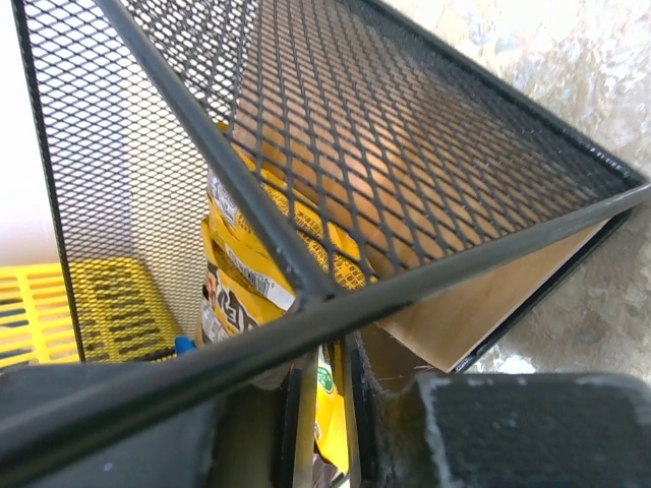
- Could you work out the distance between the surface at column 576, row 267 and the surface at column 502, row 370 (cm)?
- 4.4 cm
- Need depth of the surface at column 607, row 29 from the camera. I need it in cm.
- 9.1 cm
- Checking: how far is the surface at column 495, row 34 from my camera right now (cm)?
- 11.0 cm
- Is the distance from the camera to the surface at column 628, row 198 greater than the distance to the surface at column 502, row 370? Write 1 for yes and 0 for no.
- 0
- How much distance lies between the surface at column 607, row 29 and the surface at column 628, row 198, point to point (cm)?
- 4.2 cm
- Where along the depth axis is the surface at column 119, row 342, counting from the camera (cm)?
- 35.6 cm
